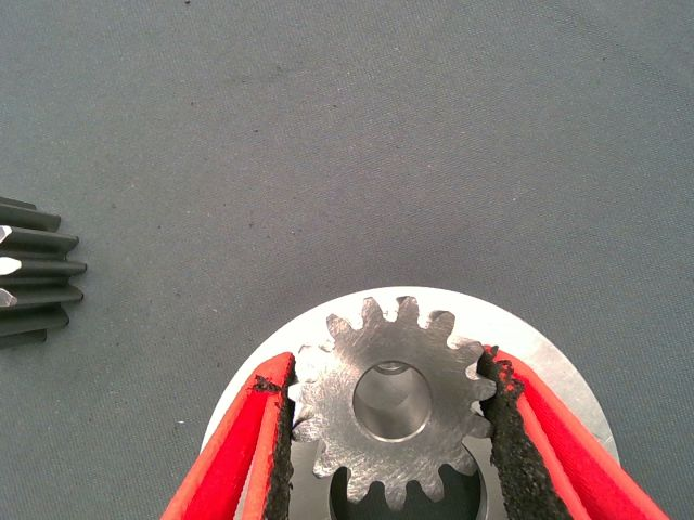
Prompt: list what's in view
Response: A metal gear held between red gripper fingers, a round silver plate with a hole under it, and part of a dark toothed piece at the left, on a grey surface.

Prompt: How far back from the lens is the smaller gear @ (390, 434)?
Response: Somewhere near 0.079 m.

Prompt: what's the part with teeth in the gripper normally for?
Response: Transmitting rotation and torque

Prompt: distance between the point at (495, 368) and the round metal plate @ (541, 358)?
Response: Around 0.062 m.

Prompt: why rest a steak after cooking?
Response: Resting lets the juices settle so less runs out when you slice it.

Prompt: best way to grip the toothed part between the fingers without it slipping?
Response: Squeeze evenly on opposite sides

